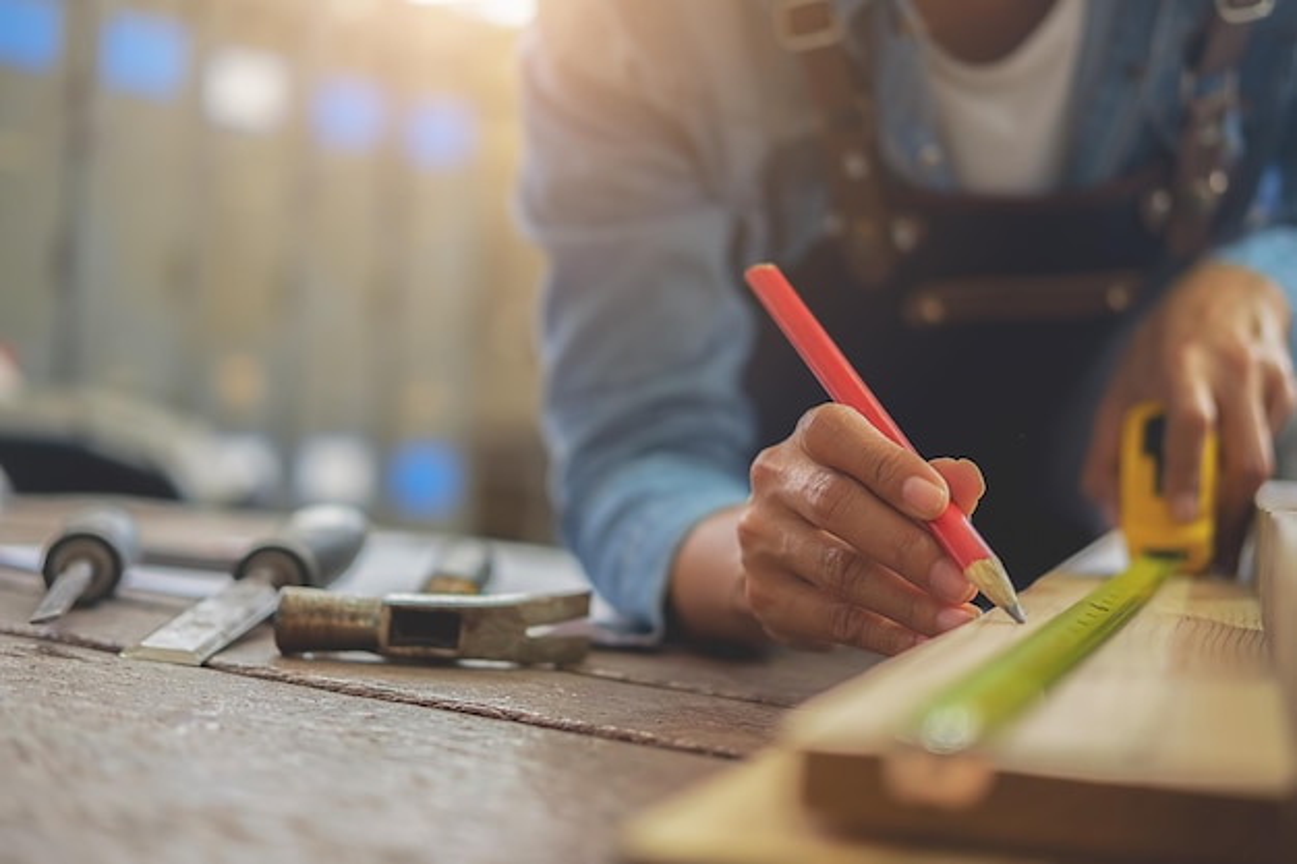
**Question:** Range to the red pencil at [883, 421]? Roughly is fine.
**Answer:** 78 cm.

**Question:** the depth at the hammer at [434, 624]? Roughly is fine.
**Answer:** 85 cm.

